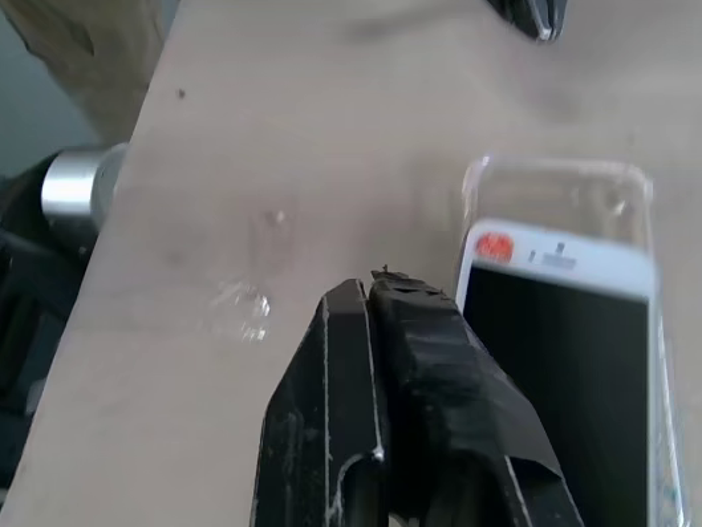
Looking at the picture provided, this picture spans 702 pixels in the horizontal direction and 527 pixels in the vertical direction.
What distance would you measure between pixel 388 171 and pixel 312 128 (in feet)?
0.12

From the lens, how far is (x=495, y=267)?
0.530 ft

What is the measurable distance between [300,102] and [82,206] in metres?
0.14

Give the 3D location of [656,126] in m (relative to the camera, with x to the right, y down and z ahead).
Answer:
(0.111, -0.050, 0.196)

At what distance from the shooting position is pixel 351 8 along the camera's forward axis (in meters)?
0.23

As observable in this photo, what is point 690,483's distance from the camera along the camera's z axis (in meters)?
0.14

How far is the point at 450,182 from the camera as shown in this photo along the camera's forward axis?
0.19 metres

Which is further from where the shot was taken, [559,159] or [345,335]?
[559,159]

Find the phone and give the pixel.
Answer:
(563, 360)

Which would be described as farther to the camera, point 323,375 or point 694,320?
point 694,320

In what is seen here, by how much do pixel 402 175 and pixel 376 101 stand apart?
3.6 centimetres

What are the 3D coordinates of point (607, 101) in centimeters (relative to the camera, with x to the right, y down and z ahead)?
(9.7, -6.1, 20.2)

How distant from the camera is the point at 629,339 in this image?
0.495 ft

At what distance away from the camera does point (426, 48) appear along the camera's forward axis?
215 mm

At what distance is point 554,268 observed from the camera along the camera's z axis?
160 millimetres

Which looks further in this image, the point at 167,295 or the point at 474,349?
the point at 167,295

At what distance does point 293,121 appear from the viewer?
8.08 inches

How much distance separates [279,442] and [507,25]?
211 mm
